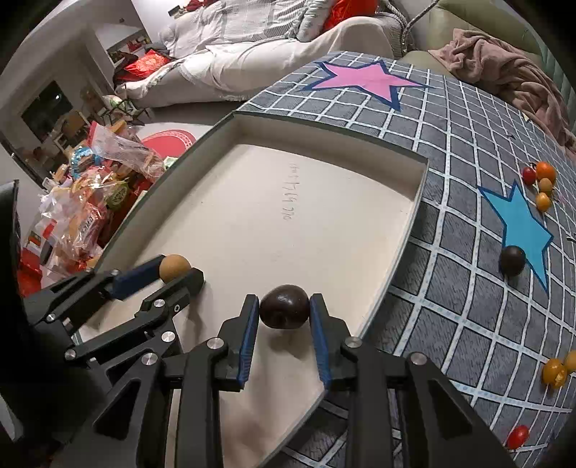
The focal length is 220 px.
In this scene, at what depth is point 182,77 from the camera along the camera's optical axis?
1087 millimetres

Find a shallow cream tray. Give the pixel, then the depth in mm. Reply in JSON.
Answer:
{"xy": [252, 216], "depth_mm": 177}

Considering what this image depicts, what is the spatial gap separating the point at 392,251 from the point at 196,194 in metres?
0.183

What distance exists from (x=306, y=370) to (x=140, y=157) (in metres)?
0.656

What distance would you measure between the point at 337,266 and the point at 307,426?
0.355 feet

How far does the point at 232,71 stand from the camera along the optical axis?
0.897 meters

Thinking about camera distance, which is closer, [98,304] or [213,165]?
[98,304]

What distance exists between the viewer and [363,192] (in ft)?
0.546

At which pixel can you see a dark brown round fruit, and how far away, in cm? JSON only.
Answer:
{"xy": [284, 311], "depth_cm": 10.9}

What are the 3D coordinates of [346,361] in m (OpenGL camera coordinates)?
(0.023, -0.040, -0.068)

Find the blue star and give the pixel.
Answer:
[522, 227]

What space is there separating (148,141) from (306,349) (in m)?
0.981

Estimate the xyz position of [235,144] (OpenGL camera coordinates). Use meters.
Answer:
(-0.053, 0.115, -0.229)

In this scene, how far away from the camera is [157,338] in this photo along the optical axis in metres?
0.085

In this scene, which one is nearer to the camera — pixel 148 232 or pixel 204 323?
pixel 204 323

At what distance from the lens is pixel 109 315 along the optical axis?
0.541 ft

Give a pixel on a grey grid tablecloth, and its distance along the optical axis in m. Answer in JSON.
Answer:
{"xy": [450, 306], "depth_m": 0.115}

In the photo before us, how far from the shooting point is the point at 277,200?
0.589ft

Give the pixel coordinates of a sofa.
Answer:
[252, 54]

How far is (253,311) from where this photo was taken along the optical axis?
10.2 cm

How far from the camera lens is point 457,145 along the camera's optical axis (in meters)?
0.176

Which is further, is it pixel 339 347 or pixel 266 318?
pixel 266 318
